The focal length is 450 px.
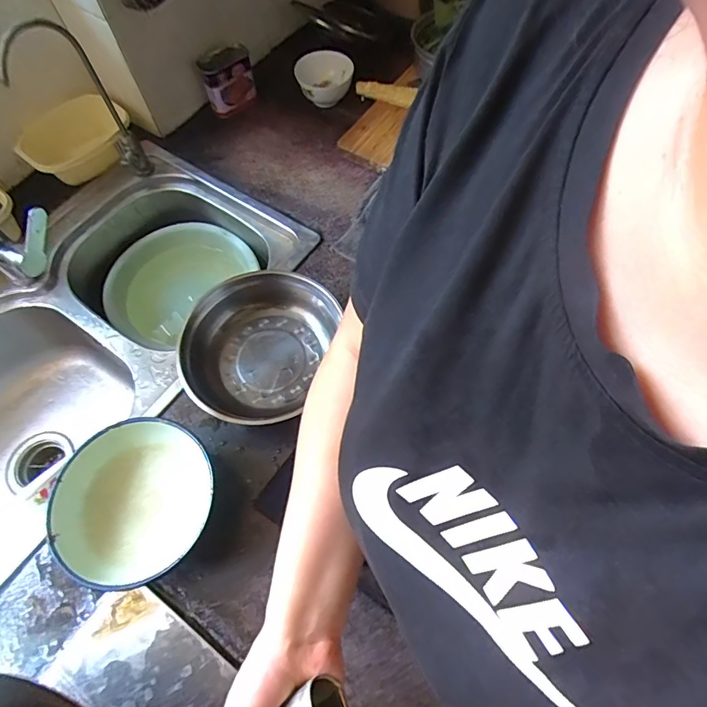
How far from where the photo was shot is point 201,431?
60.7 cm

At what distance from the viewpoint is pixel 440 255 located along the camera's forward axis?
0.694 feet

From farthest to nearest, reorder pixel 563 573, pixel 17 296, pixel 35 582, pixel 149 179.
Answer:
1. pixel 149 179
2. pixel 17 296
3. pixel 35 582
4. pixel 563 573

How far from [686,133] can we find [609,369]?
7.5 centimetres

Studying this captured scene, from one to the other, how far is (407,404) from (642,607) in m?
0.116

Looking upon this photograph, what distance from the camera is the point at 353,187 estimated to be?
79.5cm

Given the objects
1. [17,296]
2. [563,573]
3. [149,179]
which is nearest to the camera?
[563,573]

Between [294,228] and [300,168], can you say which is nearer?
[294,228]

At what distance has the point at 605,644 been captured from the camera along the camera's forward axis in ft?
0.514

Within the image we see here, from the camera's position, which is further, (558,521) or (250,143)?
(250,143)

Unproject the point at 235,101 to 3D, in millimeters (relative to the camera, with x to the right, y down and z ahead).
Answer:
(-230, -492, 883)

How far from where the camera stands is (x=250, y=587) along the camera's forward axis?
52.3cm

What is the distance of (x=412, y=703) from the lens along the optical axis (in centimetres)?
47.0

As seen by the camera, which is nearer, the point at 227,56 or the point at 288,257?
the point at 288,257

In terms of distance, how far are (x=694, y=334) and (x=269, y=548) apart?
1.680 feet

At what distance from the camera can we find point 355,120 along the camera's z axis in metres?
0.852

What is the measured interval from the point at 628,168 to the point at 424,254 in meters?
0.090

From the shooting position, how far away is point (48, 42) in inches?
25.12

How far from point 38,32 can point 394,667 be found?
2.973 feet

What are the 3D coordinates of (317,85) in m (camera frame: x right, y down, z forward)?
(-0.072, -0.527, 0.887)

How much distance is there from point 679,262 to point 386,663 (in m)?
0.507

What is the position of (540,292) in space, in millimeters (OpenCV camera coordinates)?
(72, -24, 175)

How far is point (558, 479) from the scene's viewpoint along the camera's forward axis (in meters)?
0.176
